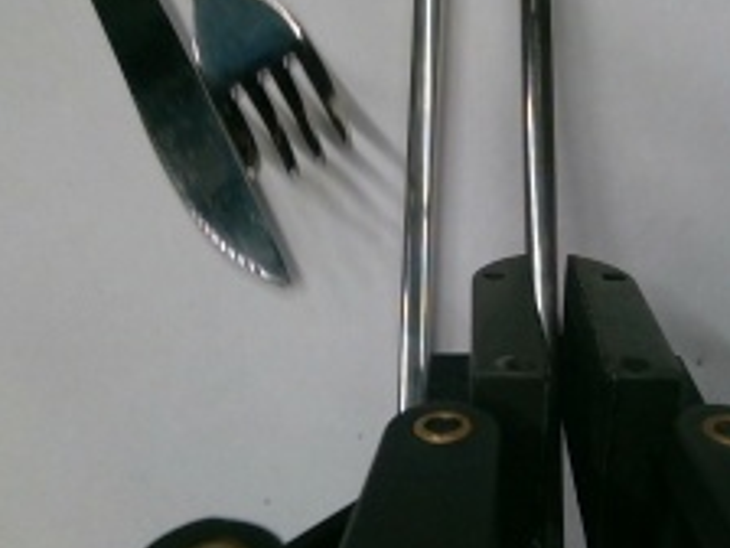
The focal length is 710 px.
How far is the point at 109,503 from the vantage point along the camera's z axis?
134 mm

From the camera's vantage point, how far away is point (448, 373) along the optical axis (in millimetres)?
87

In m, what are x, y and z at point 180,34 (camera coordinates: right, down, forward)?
(-0.039, -0.053, 0.162)

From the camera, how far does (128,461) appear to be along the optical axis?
136 mm

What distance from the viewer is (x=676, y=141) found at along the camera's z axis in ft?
0.41

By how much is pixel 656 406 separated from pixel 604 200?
2.53 inches

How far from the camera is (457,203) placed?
13.3 centimetres

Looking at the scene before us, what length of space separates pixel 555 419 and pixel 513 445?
0.048 ft

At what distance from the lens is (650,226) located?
121 mm

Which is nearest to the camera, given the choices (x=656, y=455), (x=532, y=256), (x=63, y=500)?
(x=656, y=455)

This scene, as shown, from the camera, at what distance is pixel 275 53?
15.3cm

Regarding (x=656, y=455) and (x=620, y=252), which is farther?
(x=620, y=252)

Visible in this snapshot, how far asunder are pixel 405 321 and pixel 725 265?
0.06 metres

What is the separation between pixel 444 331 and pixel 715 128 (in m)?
0.06

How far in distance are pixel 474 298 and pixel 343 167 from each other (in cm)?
6.1

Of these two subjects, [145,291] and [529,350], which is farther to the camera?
[145,291]

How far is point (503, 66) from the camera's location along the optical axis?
0.14 metres

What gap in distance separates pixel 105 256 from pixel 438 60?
0.255 feet

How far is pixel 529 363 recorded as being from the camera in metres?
0.07

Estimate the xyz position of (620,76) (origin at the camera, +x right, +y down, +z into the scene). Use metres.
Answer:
(0.050, -0.038, 0.131)

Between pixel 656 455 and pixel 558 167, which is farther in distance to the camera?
pixel 558 167

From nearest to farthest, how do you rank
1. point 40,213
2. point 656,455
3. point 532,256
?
point 656,455, point 532,256, point 40,213

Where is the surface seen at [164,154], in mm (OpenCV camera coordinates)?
(-40, -24, 151)
